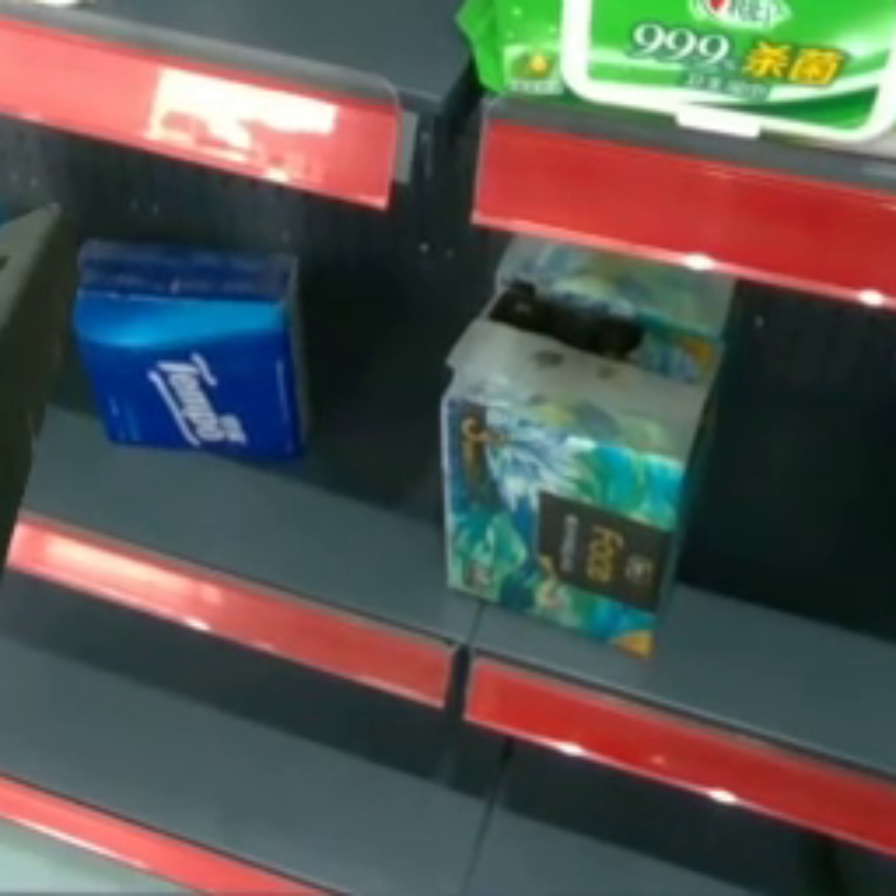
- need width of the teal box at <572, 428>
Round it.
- 13 centimetres
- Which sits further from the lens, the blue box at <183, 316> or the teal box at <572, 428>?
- the blue box
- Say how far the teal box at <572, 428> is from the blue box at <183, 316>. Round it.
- 28 centimetres
